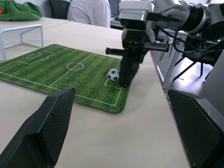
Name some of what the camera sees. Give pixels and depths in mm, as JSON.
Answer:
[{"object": "white shirt", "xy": [89, 12], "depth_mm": 949}]

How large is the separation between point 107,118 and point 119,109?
0.02 m

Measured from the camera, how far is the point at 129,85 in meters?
0.27

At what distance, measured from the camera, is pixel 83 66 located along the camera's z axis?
0.31 meters

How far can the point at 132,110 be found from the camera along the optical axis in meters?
0.22

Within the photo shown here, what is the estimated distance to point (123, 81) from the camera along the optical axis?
250 mm

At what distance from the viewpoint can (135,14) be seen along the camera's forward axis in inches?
8.44

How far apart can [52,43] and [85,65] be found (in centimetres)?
18.6

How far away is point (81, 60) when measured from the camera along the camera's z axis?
1.113 ft

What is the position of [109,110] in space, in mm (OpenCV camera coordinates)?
(-3, 39, 204)

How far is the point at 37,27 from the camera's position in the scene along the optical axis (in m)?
0.32

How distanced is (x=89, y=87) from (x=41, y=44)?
0.22 meters

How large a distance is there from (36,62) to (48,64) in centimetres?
2.5

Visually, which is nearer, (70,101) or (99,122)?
(70,101)

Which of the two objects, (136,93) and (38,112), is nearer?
(38,112)

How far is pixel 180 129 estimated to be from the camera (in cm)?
8.3

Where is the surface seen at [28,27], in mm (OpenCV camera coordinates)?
(-181, -124, 296)

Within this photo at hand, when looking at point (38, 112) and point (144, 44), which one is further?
point (144, 44)
